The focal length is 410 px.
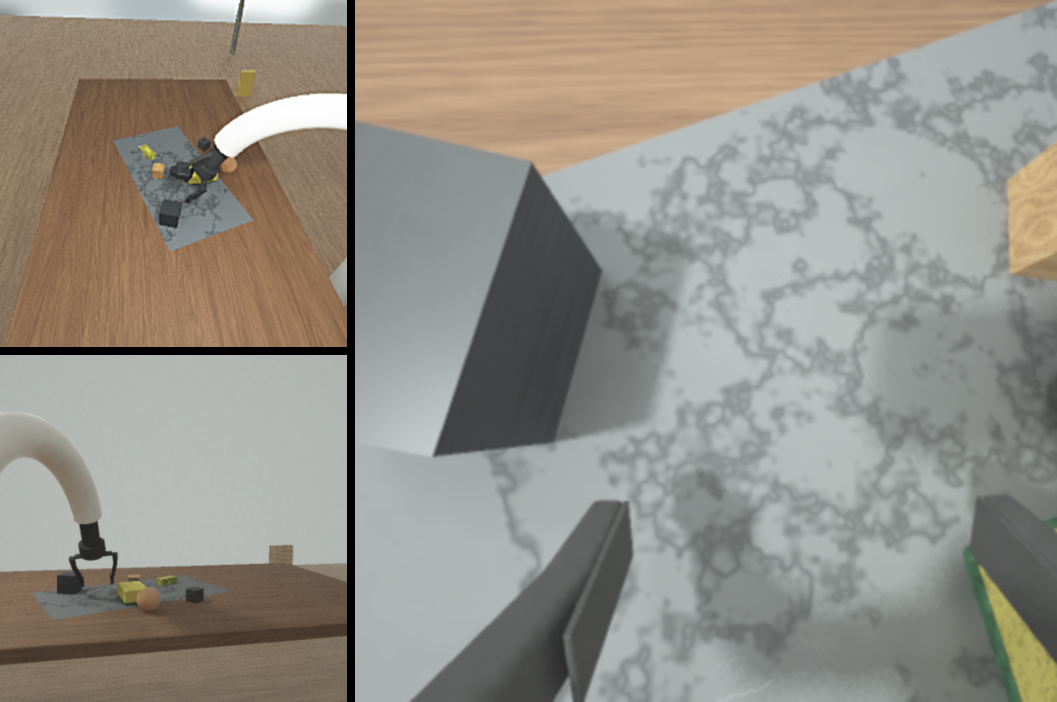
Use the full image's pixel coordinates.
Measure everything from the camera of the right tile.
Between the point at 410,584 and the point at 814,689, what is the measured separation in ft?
0.364

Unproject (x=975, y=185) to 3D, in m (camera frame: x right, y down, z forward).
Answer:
(0.095, -0.058, 0.136)

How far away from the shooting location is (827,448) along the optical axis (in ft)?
0.394

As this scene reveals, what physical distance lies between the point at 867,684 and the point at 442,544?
0.399ft

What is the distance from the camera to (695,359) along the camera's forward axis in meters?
0.125

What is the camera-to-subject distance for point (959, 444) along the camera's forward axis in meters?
0.120

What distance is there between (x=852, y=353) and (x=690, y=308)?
0.053m

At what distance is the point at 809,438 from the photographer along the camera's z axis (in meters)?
0.121

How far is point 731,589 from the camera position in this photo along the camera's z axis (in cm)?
11.3

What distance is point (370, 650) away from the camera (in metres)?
0.111

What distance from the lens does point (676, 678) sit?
11.0cm

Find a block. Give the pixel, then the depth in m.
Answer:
[418,289], 0.073 m

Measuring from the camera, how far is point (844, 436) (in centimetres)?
12.1

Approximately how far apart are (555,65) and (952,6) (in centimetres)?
15.0

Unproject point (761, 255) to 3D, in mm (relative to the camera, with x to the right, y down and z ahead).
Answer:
(19, -31, 131)
